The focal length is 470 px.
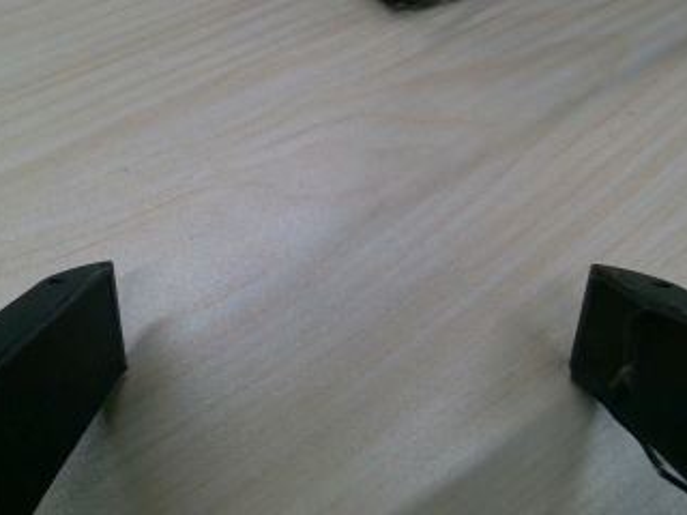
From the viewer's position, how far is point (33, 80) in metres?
0.129

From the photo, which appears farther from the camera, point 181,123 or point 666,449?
point 181,123

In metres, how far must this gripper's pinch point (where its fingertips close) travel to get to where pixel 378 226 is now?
0.017

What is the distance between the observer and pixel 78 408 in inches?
2.73

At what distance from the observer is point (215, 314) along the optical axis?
10.2 centimetres

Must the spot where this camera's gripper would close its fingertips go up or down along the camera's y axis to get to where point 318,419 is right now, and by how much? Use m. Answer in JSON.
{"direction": "down", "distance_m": 0.025}

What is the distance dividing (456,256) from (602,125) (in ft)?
0.198

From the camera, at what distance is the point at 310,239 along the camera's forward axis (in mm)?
112

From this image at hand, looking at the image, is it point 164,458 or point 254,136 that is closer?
point 164,458

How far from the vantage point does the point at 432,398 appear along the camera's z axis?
97mm

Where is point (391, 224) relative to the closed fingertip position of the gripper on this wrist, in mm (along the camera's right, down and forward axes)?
(11, -16, 1)

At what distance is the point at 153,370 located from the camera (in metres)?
0.096

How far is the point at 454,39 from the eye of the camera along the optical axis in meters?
0.145

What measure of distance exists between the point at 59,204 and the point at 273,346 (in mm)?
66

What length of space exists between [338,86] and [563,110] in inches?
2.48

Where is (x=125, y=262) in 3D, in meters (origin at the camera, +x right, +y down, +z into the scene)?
(-0.051, 0.001, 0.106)

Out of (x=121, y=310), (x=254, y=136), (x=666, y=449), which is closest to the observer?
(x=666, y=449)

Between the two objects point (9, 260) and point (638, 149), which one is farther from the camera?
point (638, 149)

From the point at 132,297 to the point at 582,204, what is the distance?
111mm

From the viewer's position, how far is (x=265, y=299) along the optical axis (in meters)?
0.104

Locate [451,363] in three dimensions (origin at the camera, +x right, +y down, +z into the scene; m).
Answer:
(0.023, 0.022, 0.101)

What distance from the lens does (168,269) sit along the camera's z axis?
106 millimetres

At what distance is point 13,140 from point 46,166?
0.047ft

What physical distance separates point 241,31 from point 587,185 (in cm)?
10.9

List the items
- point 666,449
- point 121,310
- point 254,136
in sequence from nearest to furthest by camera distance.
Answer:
1. point 666,449
2. point 121,310
3. point 254,136

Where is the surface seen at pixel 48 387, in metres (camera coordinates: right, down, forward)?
(-0.042, 0.018, 0.062)

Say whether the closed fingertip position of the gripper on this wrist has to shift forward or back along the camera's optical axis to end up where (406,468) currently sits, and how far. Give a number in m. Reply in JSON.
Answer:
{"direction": "back", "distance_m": 0.023}
